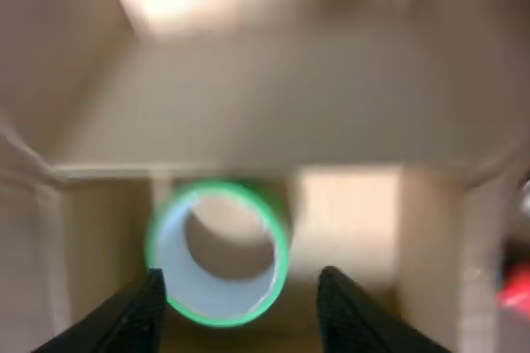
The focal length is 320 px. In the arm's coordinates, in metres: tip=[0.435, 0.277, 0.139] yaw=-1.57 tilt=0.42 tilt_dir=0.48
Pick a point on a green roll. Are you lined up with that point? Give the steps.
Green roll: pixel (219, 254)
Where the gripper would land: (274, 223)
Offset right in the picture ≈ -0.048 m
Offset up in the picture ≈ -0.037 m
Picture right, in the arm's axes = (cos(yaw), sin(yaw)) = (cos(-1.57), sin(-1.57)) = (0.001, -1.000)
Picture up, in the arm's axes = (-sin(yaw), cos(yaw)) = (1.000, 0.001)
Move = offset right × picture right + offset up × picture up = -0.048 × (0.001, -1.000) + (-0.037) × (1.000, 0.001) = (-0.037, 0.048) m
New position = tip + move = (0.435, 0.277) + (-0.037, 0.048) = (0.398, 0.325) m
Length of the move = √((-0.037)² + 0.048²) = 0.061 m
Lined up (within 0.02 m)? 0.061 ≥ 0.02, so no
